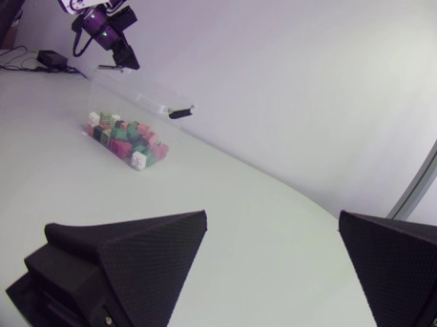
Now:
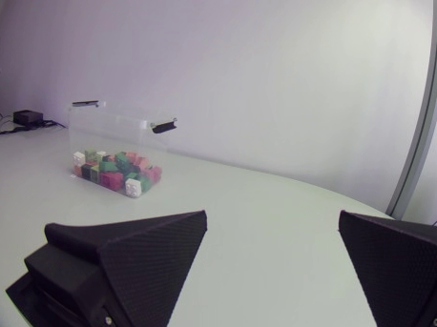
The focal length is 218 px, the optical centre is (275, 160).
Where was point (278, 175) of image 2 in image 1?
[276, 178]
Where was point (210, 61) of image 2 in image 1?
[240, 53]
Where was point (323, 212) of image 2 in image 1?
[308, 225]
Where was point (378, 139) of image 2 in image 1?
[380, 169]
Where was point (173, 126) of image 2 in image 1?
[189, 113]
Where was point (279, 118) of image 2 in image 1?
[291, 125]
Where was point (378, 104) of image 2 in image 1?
[389, 136]
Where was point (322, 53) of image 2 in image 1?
[349, 74]
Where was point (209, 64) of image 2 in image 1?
[238, 56]
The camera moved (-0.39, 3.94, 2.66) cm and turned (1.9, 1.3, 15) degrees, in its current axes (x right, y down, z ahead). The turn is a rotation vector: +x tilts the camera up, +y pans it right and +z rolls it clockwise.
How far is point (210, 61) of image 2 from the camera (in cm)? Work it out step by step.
Match in image 1: (240, 53)
Lens distortion: too large to triangulate
Depth by eye ≈ 70.0 cm
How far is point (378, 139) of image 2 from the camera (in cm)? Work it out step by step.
Match in image 1: (380, 169)
Lens distortion: too large to triangulate
Depth by eye ≈ 84.6 cm
